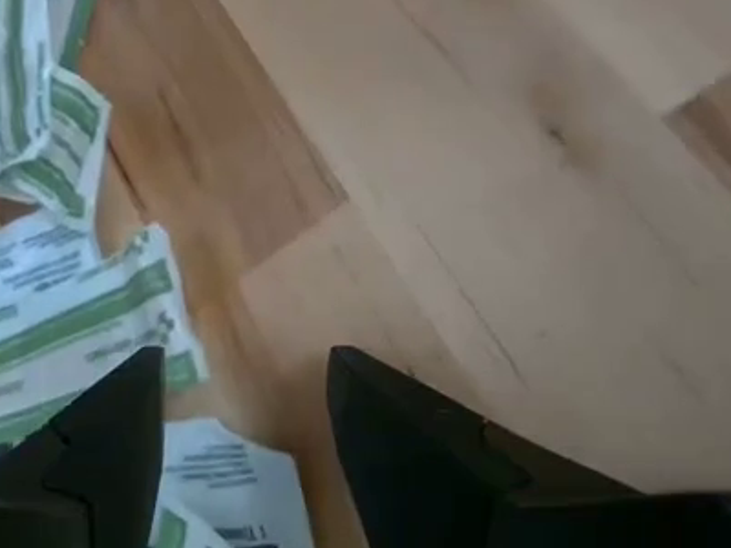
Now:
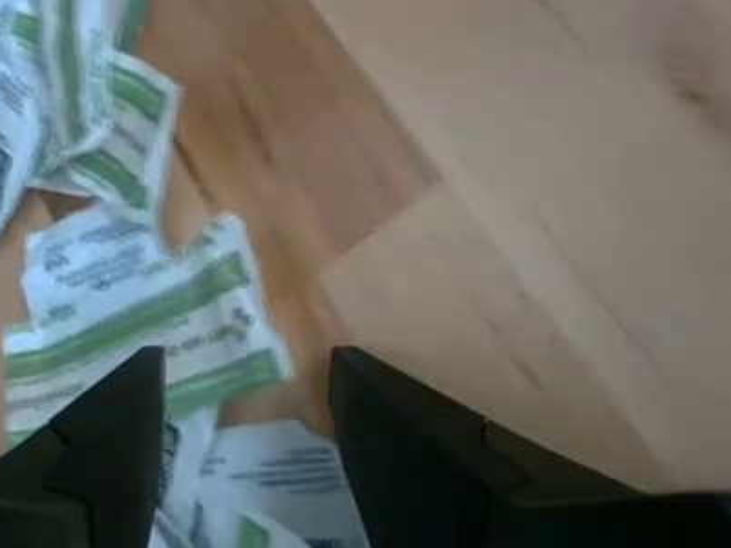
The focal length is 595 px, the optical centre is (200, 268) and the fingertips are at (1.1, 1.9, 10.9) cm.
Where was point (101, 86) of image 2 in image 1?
[43, 98]
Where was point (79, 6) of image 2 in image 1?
[26, 20]
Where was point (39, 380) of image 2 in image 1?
out of view
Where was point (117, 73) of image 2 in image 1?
[58, 87]
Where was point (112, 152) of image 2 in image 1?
[54, 162]
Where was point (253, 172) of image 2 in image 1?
[181, 186]
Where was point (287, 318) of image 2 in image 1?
[207, 323]
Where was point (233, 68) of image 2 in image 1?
[166, 86]
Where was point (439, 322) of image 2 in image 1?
[341, 329]
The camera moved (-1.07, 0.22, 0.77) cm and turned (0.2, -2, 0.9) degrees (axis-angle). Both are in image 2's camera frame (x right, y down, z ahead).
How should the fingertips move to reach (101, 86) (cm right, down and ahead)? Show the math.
In image 1: (43, 98)
Lens distortion: small
Corrected for the turn = (43, 98) rotated by (-0.2, 2, -0.9) degrees = (63, 104)
Shift in x = 63 - 101 = -38 px
Pixels from centre = 63 - 200 = -137 px
Depth = (focal length * move right - pixels from centre * move ahead) / shift = (595 * (-1.07) - (-137) * 0.77) / (-38) = (-636.65 - (-105.49)) / (-38) = -531.16 / (-38) = 14.0 cm
Right of the camera = (x - centre x) * depth / focal length = (101 - 200) * 14.0 / 595 = -2.3 cm
Down from the camera = (y - centre y) * depth / focal length = (86 - 268) * 14.0 / 595 = -4.3 cm
From the fingertips = (right, down, depth) - fingertips = (-2.3, -4.3, 14.0) - (1.1, 1.9, 10.9) = (-3.4, -6.2, 3.1) cm
Between the fingers? no
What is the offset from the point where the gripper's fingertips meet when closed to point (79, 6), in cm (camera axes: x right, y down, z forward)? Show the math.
In image 1: (26, 20)
Lens distortion: small
Corrected for the turn = (26, 20) rotated by (-0.2, 2, -0.9) degrees = (45, 27)
Shift in x = 45 - 79 = -34 px
Pixels from centre = 45 - 200 = -155 px
Depth = (focal length * move right - pixels from centre * move ahead) / shift = (595 * (-1.07) - (-155) * 0.77) / (-34) = (-636.65 - (-119.35)) / (-34) = -517.3 / (-34) = 15.2 cm
Right of the camera = (x - centre x) * depth / focal length = (79 - 200) * 15.2 / 595 = -3.1 cm
Down from the camera = (y - centre y) * depth / focal length = (6 - 268) * 15.2 / 595 = -6.7 cm
From the fingertips = (right, down, depth) - fingertips = (-3.1, -6.7, 15.2) - (1.1, 1.9, 10.9) = (-4.2, -8.6, 4.3) cm
Between the fingers? no
